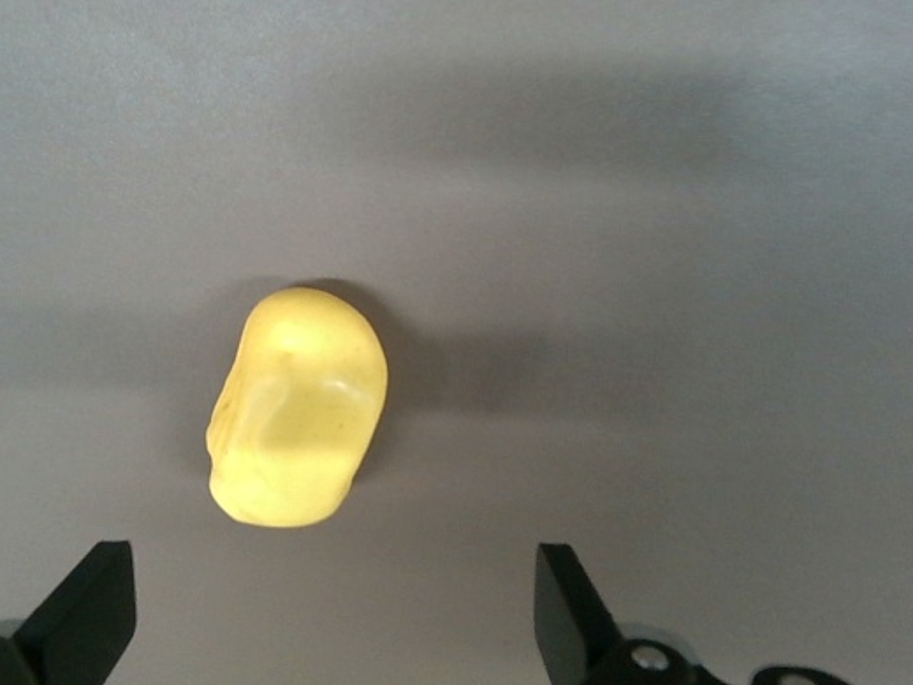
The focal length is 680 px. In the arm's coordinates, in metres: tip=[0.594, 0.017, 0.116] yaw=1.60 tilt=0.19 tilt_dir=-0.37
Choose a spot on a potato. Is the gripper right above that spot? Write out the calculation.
Potato: at (298, 411)
Where the gripper would land: (362, 462)
Gap right in the image: about -0.019 m
Gap up in the image: about 0.021 m
Image right, in the arm's axes = (cos(yaw), sin(yaw)) = (cos(1.60), sin(1.60)) = (-0.029, 1.000)
Image up, in the arm's axes = (-sin(yaw), cos(yaw)) = (-1.000, -0.029)
Move = gap right * image right + gap up * image up = -0.019 * (-0.029, 1.000) + 0.021 * (-1.000, -0.029) = (-0.020, -0.020) m
New position = tip + move = (0.594, 0.017) + (-0.020, -0.020) = (0.574, -0.003) m
Distance to move = sqrt((-0.020)^2 + (-0.020)^2) = 0.028 m
Lined up (within 0.02 m)? 0.028 >= 0.02, so no
